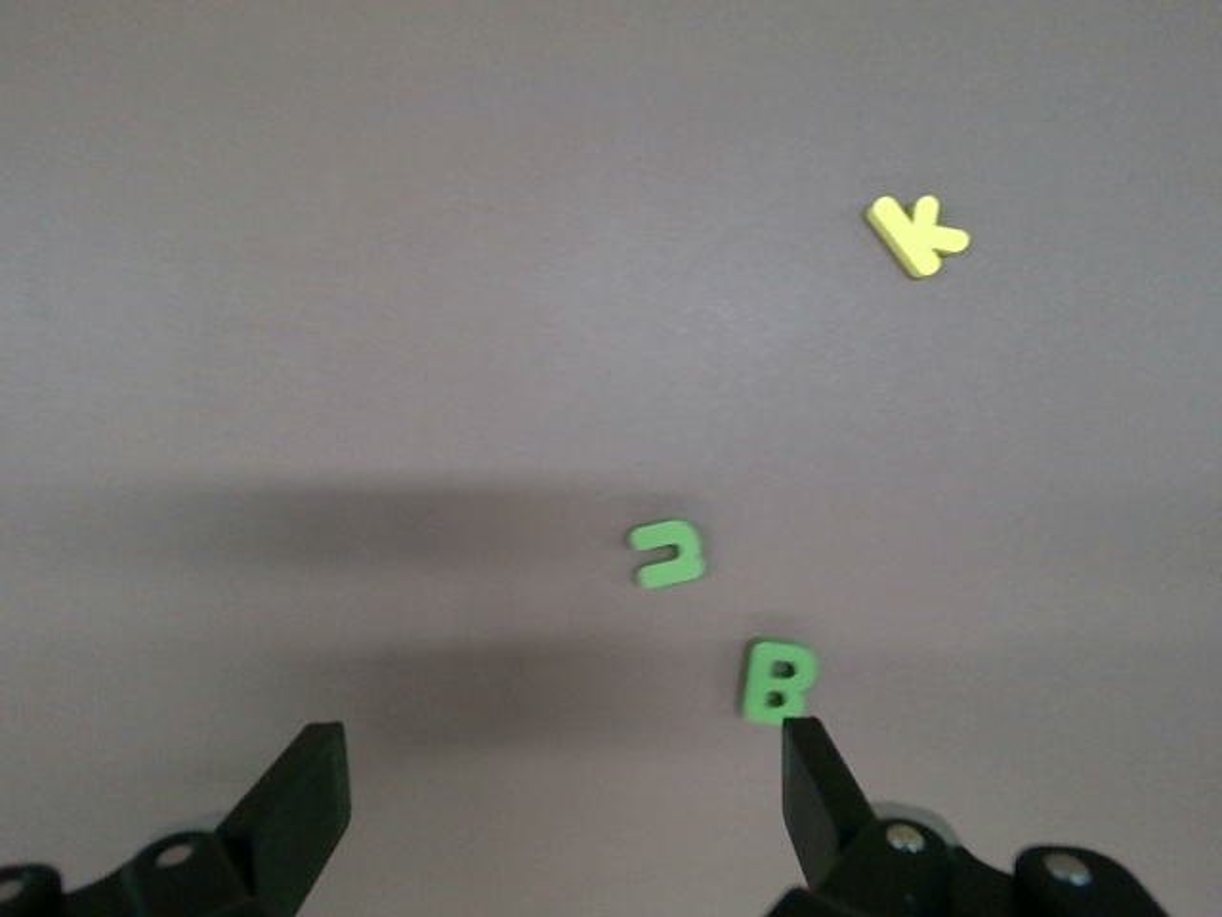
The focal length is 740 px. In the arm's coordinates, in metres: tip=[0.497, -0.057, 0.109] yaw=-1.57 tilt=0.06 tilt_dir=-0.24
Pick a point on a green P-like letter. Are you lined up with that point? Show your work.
Green P-like letter: at (778, 669)
Going straight down, the gripper lands at: (579, 602)
Error right in the image ≈ 0.075 m
Error up in the image ≈ -0.026 m
Image right, in the arm's axes = (cos(yaw), sin(yaw)) = (cos(-1.57), sin(-1.57)) = (0.001, -1.000)
Image up, in the arm's axes = (-sin(yaw), cos(yaw)) = (1.000, 0.001)
Move = error right × image right + error up × image up = 0.075 × (0.001, -1.000) + (-0.026) × (1.000, 0.001) = (-0.026, -0.075) m
Goal = tip + move = (0.497, -0.057) + (-0.026, -0.075) = (0.471, -0.132) m
Distance to move = √((-0.026)² + (-0.075)²) = 0.079 m
Lined up (within 0.02 m)? 0.079 ≥ 0.02, so no
